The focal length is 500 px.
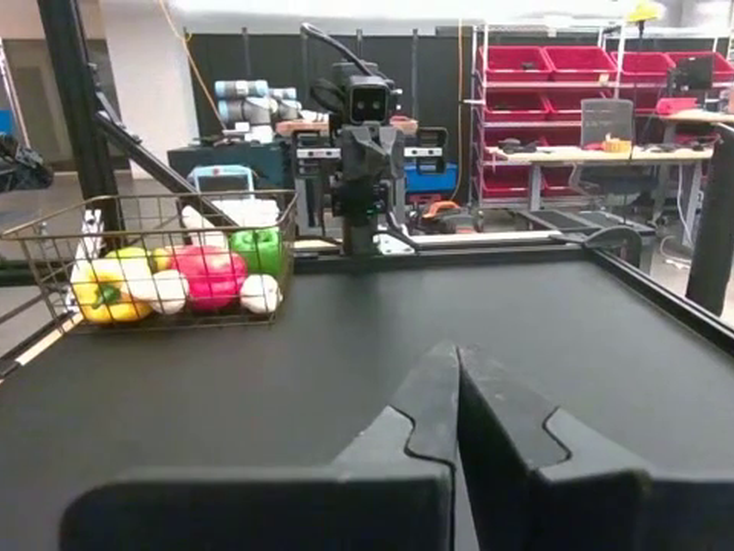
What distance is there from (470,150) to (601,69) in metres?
1.305

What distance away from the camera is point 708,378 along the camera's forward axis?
16.42 inches

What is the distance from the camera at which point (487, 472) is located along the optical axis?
77 mm

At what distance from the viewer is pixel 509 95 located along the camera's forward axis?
4.217 metres

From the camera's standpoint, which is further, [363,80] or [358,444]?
[363,80]

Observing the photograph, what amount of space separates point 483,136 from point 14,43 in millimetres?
3959

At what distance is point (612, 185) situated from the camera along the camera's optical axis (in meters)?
3.549

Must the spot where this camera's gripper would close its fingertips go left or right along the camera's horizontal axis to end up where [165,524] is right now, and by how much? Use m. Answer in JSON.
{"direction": "left", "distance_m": 0.035}

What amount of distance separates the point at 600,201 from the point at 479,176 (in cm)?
106.6

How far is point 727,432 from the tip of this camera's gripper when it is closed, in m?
0.362

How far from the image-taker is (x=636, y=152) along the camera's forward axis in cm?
332.0

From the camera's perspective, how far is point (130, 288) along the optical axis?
57.2cm

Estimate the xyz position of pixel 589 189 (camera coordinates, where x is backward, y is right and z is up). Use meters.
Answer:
(-3.579, 1.680, 0.651)

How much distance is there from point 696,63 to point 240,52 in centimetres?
368.8

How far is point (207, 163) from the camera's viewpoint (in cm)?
283.5

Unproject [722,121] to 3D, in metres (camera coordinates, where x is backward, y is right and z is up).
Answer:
(-3.331, 2.573, 1.114)

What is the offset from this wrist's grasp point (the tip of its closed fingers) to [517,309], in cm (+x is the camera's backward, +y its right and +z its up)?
(-48.3, 16.5, -2.3)

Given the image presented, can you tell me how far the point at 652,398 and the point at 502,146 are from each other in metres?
3.547

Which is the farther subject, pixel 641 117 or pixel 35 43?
pixel 35 43

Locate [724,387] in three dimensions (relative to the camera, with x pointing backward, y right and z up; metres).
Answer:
(-0.403, 0.313, -0.099)

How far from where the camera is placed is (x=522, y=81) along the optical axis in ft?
13.652

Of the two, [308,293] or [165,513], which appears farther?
[308,293]

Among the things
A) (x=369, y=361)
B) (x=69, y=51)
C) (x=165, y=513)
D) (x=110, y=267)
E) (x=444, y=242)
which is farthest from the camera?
(x=444, y=242)

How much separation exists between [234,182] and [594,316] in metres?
2.409

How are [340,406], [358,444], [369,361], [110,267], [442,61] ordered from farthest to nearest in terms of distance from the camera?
[442,61] → [110,267] → [369,361] → [340,406] → [358,444]

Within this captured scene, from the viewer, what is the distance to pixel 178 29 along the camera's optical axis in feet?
13.014

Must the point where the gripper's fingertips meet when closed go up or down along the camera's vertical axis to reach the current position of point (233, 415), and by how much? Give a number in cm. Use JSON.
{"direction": "down", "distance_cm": 9.6}
